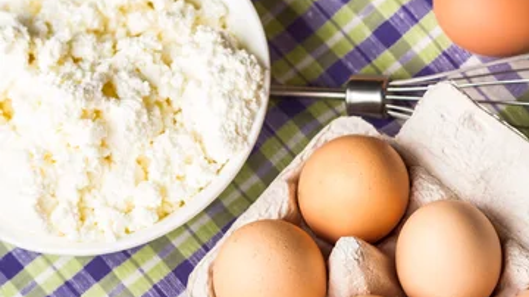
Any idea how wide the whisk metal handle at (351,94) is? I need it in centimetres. The whisk metal handle at (351,94) is roughly 1.6 centimetres across.
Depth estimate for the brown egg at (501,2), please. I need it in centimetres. Measured from the camera, the brown egg at (501,2) is 65.7 centimetres away.
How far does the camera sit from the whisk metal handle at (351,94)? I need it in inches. Seen from the camera, the whisk metal handle at (351,94) lies at a depth of 26.4 inches.
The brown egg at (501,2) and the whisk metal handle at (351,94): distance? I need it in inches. The vector from the brown egg at (501,2) to the whisk metal handle at (351,94) has a length of 2.9 inches.
